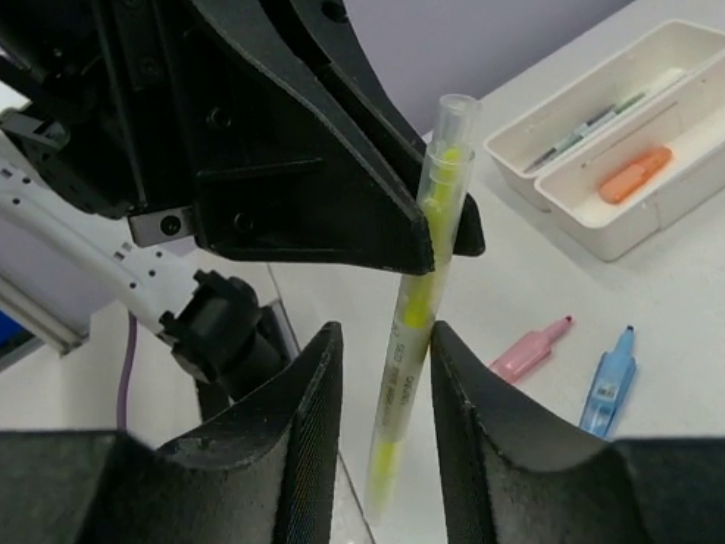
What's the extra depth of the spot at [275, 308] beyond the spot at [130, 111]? about 536 millimetres
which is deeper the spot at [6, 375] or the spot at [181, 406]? the spot at [6, 375]
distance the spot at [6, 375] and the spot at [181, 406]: about 360 millimetres
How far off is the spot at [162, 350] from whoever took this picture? about 730 millimetres
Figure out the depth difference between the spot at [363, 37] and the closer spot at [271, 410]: about 643 millimetres
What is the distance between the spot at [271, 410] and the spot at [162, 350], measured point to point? about 684 millimetres
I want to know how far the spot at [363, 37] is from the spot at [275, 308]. about 362 millimetres
